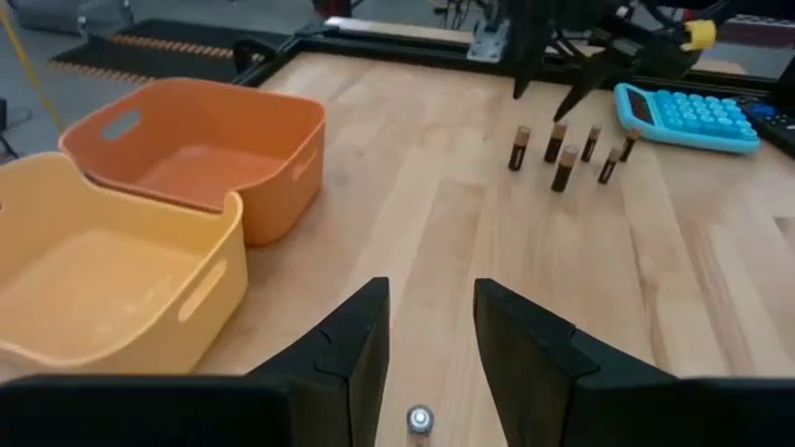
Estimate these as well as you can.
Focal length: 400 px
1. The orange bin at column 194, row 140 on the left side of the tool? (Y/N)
Y
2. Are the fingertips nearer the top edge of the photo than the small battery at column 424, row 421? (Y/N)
Y
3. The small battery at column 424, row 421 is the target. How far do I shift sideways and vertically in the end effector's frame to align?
right by 0.2 cm; down by 11.7 cm
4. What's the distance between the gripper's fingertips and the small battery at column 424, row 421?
13.7 cm
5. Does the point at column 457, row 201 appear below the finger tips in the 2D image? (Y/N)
N
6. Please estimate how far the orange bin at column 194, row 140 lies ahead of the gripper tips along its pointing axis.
35.4 cm
